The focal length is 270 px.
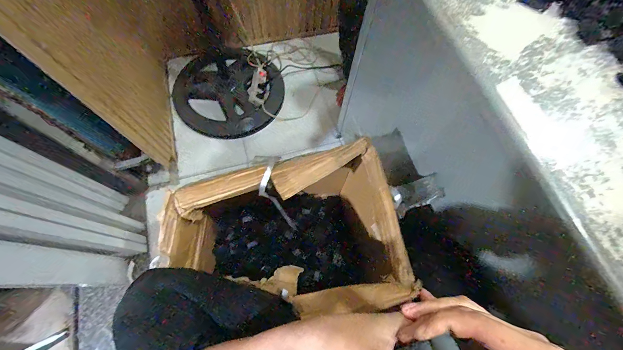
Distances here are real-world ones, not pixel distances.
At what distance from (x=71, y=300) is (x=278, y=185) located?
87.6cm

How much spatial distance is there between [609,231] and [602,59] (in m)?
0.210

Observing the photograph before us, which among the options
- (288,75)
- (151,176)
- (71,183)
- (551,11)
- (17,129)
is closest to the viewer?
(551,11)

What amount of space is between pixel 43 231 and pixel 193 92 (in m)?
0.692

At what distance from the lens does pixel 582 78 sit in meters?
0.312

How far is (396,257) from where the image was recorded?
18.18 inches

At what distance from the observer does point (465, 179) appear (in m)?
0.509

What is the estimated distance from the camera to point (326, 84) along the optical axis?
124.0cm

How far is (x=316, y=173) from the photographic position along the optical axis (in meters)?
0.514

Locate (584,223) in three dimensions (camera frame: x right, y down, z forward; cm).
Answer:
(25.4, 4.6, 25.5)

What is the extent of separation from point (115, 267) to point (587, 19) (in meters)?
1.239

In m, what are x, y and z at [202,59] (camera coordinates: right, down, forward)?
(-0.441, -0.465, 1.108)

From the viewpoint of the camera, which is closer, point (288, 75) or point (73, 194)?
point (73, 194)

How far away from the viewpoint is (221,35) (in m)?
1.119

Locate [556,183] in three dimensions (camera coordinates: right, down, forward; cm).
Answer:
(24.4, 0.9, 27.3)

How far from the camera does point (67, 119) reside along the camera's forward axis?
2.020 ft

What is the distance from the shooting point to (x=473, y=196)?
1.587 feet

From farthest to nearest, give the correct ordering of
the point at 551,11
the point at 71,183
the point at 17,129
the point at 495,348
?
the point at 71,183
the point at 17,129
the point at 551,11
the point at 495,348

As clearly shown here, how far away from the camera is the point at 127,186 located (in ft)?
3.180

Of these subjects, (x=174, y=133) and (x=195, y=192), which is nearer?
(x=195, y=192)

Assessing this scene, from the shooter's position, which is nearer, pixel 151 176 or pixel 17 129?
pixel 17 129

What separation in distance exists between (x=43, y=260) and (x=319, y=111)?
0.984 meters

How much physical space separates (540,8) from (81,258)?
1146mm
